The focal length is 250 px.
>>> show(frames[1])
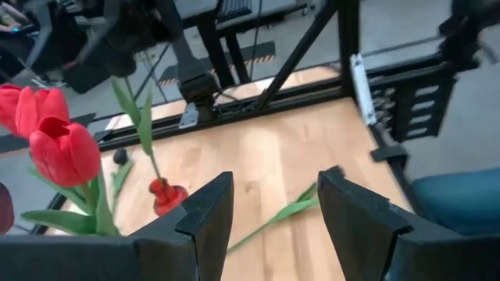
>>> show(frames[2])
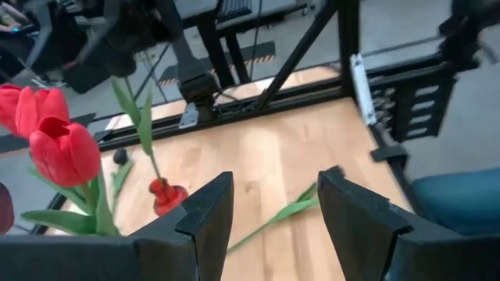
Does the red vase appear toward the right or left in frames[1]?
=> left
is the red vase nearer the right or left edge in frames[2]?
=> left
